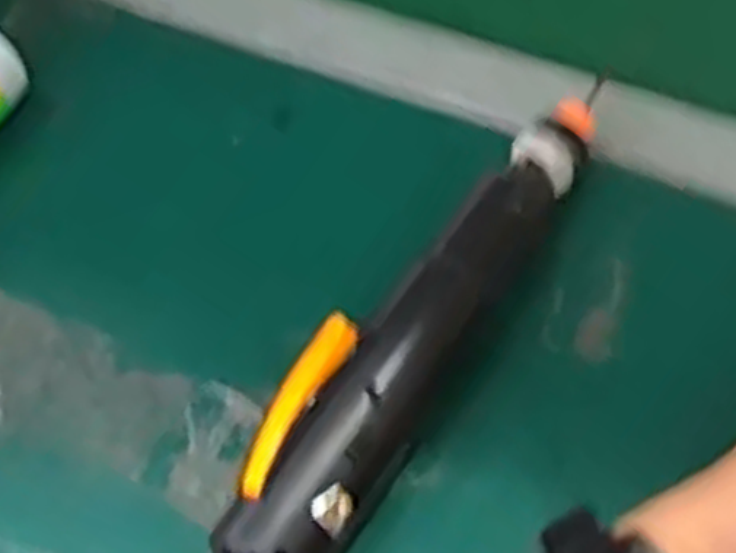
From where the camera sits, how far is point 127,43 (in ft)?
1.877

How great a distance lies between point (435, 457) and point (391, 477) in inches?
0.99

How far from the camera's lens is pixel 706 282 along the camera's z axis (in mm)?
470

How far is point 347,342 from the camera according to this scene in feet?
1.379

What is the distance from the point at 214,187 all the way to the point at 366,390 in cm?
16.6

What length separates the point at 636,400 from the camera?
44.7 centimetres

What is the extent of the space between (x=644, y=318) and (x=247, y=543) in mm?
187

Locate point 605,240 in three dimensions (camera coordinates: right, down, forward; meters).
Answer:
(0.102, -0.016, 0.486)

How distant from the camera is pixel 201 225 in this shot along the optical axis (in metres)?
0.550

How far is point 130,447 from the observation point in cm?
46.2

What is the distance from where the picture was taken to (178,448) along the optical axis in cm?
45.7

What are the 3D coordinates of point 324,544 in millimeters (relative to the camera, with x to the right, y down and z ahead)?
(-15, 93, 400)

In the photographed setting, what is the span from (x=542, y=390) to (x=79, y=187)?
233 mm

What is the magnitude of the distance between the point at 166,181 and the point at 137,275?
0.148 ft

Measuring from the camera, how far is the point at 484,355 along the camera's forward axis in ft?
1.522

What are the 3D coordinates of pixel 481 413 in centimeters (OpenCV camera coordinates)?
(4.5, 5.4, 44.8)

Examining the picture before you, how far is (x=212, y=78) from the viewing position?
0.548m
